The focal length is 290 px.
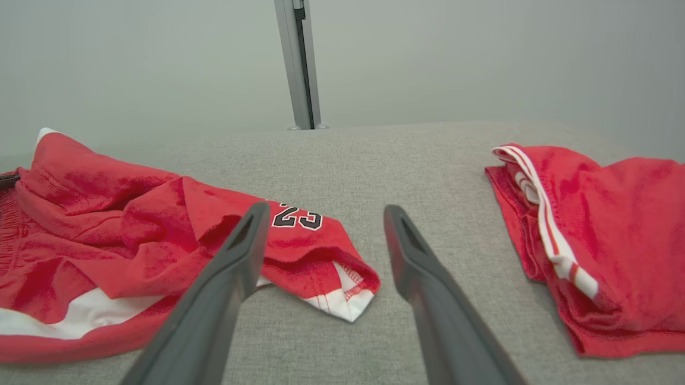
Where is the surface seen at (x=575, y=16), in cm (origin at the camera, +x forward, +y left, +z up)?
(54.4, -43.6, 33.0)

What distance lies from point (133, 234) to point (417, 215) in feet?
0.70

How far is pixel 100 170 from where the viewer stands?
0.749ft

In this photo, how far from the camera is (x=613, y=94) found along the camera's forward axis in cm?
62.3

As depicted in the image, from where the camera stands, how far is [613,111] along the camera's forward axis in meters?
0.65

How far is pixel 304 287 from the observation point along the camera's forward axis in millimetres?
179

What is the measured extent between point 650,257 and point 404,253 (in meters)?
0.19

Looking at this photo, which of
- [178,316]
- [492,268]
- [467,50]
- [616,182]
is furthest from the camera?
[467,50]

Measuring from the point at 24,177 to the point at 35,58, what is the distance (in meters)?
0.68

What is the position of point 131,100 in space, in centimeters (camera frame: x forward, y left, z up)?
(68.8, 52.0, 22.7)

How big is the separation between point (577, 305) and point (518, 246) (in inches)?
2.16

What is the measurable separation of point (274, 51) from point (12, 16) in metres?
0.60

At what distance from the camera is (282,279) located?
0.592ft

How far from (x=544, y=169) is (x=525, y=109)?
0.51 metres

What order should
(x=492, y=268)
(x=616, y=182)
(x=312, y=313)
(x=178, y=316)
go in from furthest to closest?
(x=616, y=182) → (x=492, y=268) → (x=312, y=313) → (x=178, y=316)

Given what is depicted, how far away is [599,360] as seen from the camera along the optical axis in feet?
0.50

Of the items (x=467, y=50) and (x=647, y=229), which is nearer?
(x=647, y=229)

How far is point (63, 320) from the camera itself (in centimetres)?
16.7

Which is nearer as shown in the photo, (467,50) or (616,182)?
(616,182)

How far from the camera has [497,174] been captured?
27.4 centimetres

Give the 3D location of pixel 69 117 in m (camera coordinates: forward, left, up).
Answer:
(0.723, 0.723, 0.199)

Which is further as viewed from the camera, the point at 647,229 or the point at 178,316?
the point at 647,229

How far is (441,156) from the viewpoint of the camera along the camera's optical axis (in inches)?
12.53
